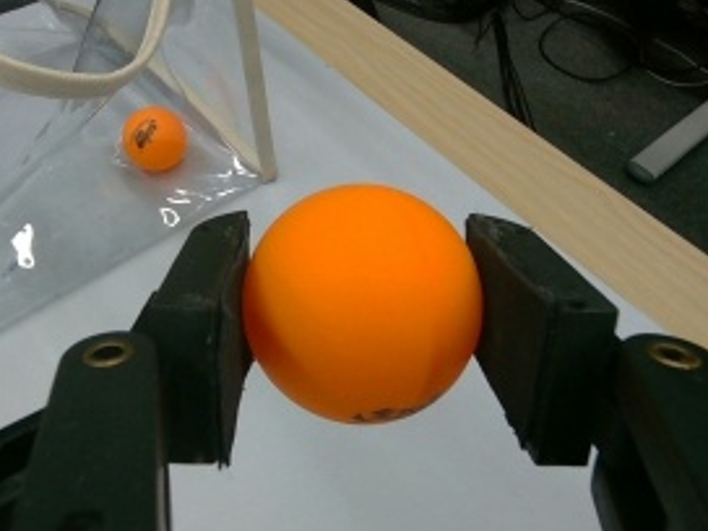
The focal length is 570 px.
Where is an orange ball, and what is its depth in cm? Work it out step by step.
Pixel: (152, 131)
Edge pixels: (123, 139), (186, 139)
Span in the image = 186 - 123 = 63 px
Real span ≈ 3.7 cm
Distance from the camera = focal length · real span / span in the image = 570 · 3.7 / 63 = 33.5 cm
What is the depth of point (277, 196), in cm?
36.3
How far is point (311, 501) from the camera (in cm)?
25.8
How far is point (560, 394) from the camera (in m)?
0.072
